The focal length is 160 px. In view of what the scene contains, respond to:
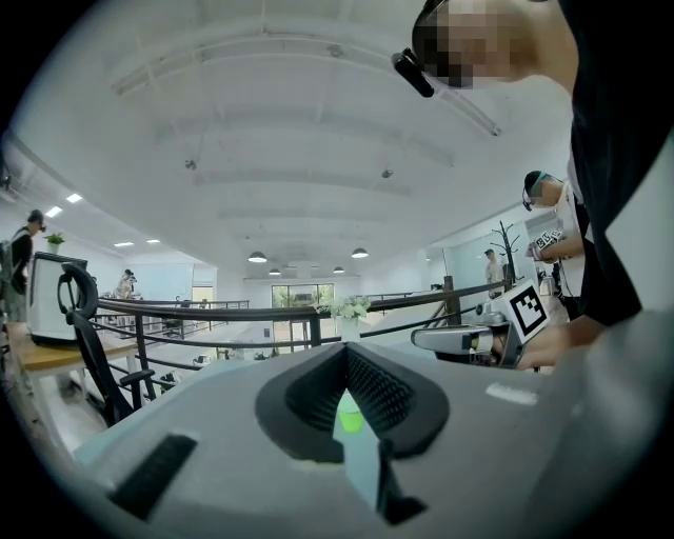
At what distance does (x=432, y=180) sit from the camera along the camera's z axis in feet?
11.244

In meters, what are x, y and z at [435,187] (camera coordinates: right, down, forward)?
(2.493, -2.120, 3.605)

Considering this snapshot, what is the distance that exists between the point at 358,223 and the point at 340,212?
33.56 inches

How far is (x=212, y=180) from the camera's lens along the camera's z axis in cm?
276.4

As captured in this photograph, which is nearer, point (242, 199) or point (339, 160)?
point (339, 160)

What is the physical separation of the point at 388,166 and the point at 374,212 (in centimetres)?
185.2

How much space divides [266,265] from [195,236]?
3.386 metres

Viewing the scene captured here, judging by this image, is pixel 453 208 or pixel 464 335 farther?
pixel 453 208

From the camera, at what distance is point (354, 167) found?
3105 millimetres

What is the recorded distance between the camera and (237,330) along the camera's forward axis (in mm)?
5056

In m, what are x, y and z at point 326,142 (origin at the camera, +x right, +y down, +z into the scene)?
(-0.255, -2.253, 2.426)

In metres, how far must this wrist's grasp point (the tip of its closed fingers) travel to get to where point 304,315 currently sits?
0.955

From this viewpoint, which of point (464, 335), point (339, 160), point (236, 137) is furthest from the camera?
point (339, 160)

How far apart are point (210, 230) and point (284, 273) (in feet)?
10.608

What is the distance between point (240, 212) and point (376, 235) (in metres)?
4.823

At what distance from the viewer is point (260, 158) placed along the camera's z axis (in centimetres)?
256.3

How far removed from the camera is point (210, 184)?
2845 mm

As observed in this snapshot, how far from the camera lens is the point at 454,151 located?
2397 mm

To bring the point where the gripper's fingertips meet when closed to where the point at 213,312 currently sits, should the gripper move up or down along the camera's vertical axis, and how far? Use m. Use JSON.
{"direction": "down", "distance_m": 0.230}

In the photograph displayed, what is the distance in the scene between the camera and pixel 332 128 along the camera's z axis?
213.2 centimetres

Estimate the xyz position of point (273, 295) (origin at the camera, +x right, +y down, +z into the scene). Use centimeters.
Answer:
(-275.1, 111.8, 611.9)

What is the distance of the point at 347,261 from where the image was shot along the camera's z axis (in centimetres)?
680.7

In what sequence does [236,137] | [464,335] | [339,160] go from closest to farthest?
[464,335], [236,137], [339,160]

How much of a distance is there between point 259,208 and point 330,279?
3.798 m

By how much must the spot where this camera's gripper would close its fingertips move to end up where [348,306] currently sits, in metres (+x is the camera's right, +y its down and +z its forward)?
(0.020, 0.106, 0.524)

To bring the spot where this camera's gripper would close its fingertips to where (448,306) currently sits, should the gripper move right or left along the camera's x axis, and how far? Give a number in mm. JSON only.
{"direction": "right", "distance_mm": 2377}

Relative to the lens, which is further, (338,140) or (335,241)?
(335,241)
